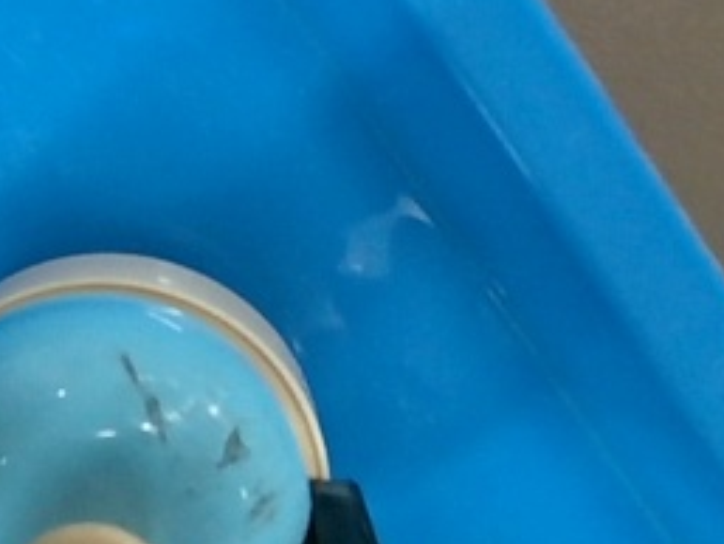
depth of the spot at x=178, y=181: 16.7 centimetres
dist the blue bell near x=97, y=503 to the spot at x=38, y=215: 5.5 centimetres
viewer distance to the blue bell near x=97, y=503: 12.7 centimetres
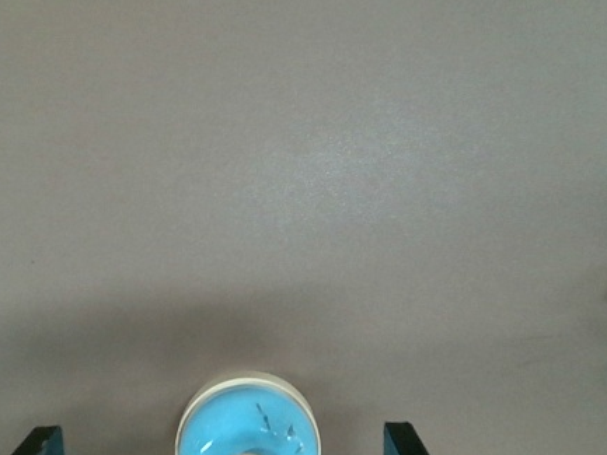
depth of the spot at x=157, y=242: 24.1 centimetres
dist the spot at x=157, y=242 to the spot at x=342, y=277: 8.5 centimetres
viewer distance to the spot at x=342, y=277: 24.9 centimetres
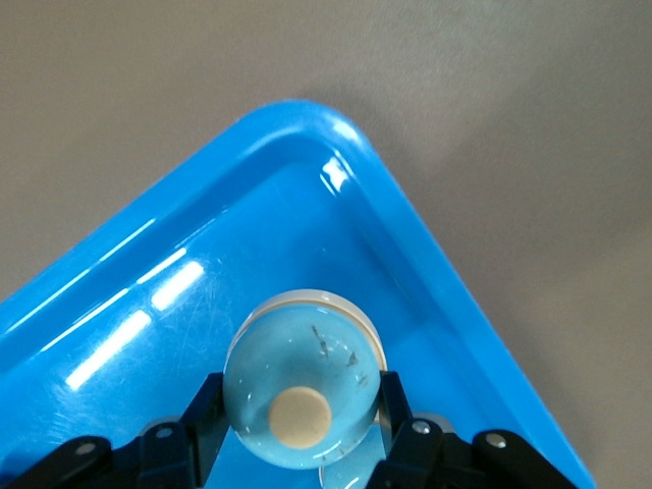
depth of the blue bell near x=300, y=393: 12.4 centimetres
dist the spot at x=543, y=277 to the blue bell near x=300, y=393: 14.9 centimetres
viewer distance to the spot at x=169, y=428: 11.3 centimetres
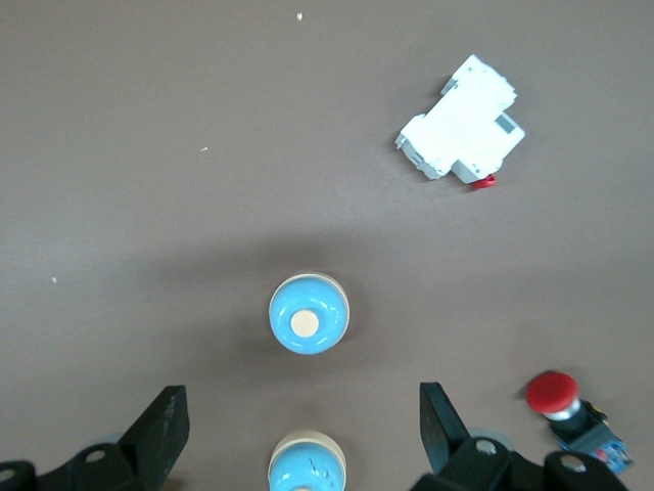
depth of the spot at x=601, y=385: 31.7 centimetres
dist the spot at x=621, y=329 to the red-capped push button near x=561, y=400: 8.2 centimetres
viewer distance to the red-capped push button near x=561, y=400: 28.8 centimetres
